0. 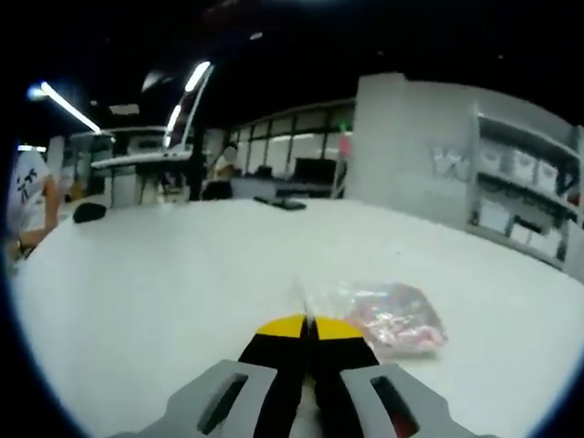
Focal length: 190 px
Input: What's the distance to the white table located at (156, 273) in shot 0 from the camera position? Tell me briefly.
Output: The white table located at (156, 273) in shot 0 sits about 14.7 cm away.
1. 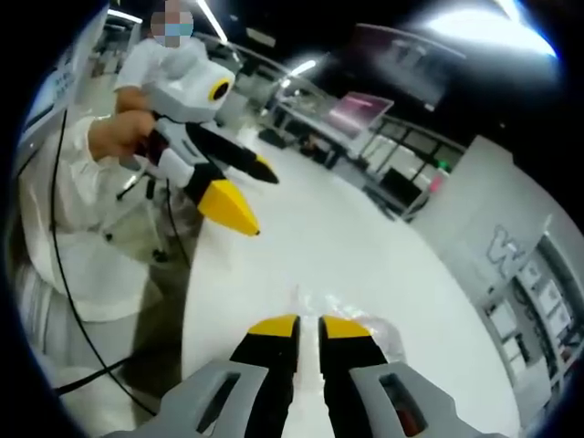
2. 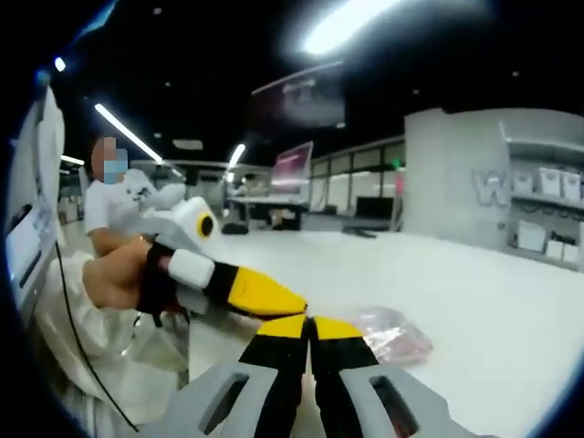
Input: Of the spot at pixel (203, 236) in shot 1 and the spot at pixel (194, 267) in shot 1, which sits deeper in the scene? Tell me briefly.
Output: Probably the spot at pixel (203, 236) in shot 1.
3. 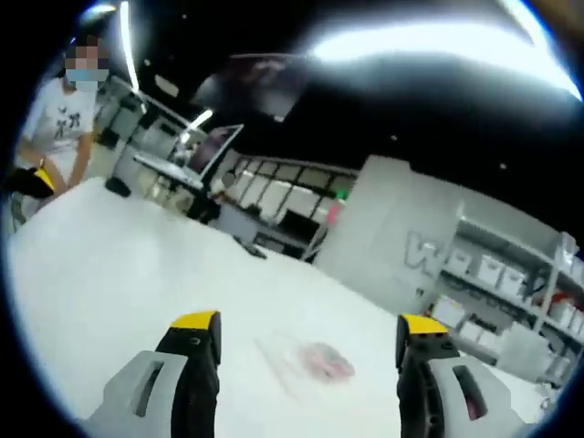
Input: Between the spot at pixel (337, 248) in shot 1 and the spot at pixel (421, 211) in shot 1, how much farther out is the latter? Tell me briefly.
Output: Just about 225.6 cm.
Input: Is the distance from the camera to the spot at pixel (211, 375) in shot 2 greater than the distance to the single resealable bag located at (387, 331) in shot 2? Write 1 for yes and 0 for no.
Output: 0
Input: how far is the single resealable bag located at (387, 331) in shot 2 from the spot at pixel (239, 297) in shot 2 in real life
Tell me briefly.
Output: Straight line: 12.0 cm.
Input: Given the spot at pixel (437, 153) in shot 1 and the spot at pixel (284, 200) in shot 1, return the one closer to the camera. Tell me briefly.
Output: The spot at pixel (284, 200) in shot 1.
